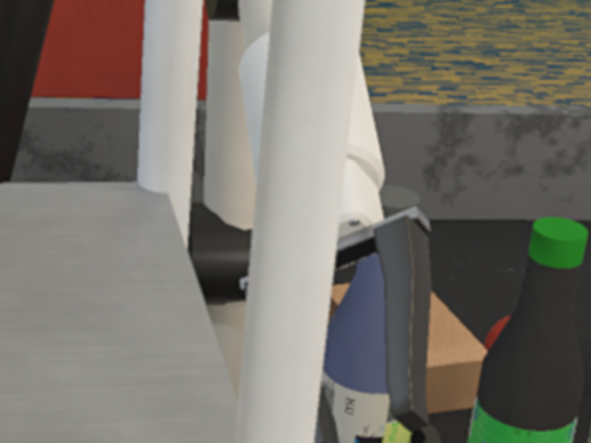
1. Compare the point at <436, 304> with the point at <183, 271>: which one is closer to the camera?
the point at <183, 271>
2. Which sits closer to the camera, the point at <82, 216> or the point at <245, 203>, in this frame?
the point at <82, 216>
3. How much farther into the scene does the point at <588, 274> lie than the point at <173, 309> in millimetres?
874 mm
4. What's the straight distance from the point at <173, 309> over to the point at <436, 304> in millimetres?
725 mm
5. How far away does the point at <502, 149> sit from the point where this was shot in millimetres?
1360 mm
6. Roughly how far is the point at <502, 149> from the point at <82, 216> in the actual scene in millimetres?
917 mm
